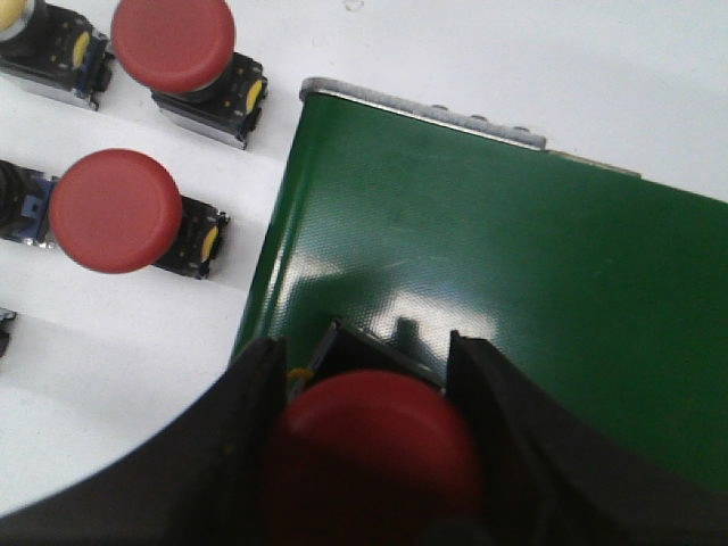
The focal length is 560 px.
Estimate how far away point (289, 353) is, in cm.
17.0
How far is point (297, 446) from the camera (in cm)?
9.7
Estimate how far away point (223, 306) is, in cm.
23.8
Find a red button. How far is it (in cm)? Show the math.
Pixel: (117, 201)
Edges: (56, 238), (174, 185)
Size in pixels = √((174 − 56)² + (238 − 185)²) = 129 px
True size ≈ 3.8 cm
Distance from the camera = focal length × true size / size in pixels = 560 × 3.8 / 129 = 16.5 cm
